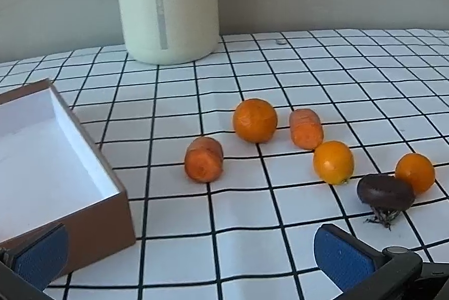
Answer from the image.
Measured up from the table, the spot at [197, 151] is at 2.6 centimetres.
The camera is 19.0 centimetres above the table.
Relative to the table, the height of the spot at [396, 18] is 1.5 centimetres.
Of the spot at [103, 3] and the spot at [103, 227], the spot at [103, 227] is lower.
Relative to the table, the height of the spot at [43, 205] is 0.0 centimetres.
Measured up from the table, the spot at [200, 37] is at 2.9 centimetres.
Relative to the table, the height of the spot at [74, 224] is 3.9 centimetres.
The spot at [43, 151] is 0.0 centimetres above the table.
